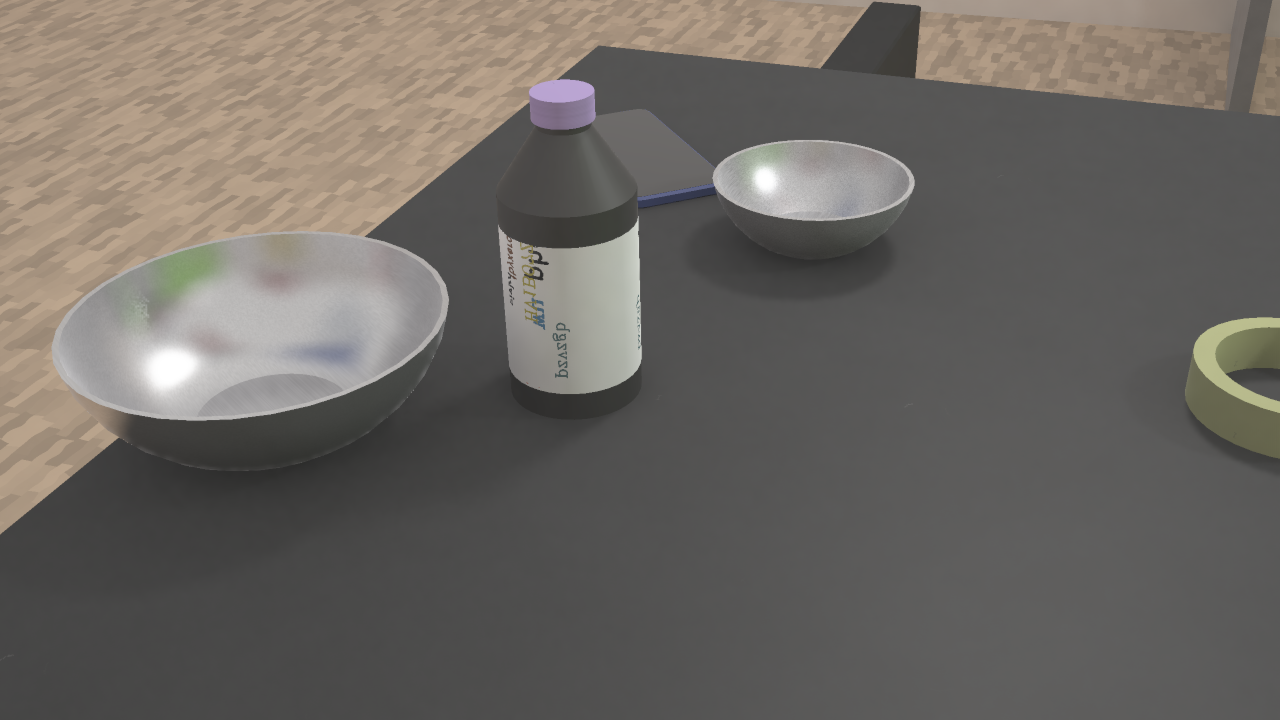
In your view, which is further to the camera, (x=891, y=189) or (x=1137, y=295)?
(x=891, y=189)

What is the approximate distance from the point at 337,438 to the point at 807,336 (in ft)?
0.874

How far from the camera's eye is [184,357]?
0.736m

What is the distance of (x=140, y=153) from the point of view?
265.7 centimetres

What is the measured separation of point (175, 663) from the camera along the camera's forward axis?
1.845 feet

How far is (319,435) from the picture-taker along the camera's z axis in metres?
0.630

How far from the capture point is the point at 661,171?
949mm

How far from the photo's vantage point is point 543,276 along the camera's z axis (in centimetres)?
66.8

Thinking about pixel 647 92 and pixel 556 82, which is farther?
pixel 647 92

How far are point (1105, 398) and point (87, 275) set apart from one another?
73.91 inches

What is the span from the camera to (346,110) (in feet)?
9.276

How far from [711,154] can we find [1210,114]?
369mm

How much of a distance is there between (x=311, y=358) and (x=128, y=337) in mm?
91

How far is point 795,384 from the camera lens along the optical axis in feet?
2.399

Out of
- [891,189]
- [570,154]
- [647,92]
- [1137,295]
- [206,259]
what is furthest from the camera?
[647,92]

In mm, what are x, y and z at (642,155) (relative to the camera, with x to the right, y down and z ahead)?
(2, -139, 973)

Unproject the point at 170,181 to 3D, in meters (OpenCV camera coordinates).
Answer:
(-0.835, -0.317, 2.542)
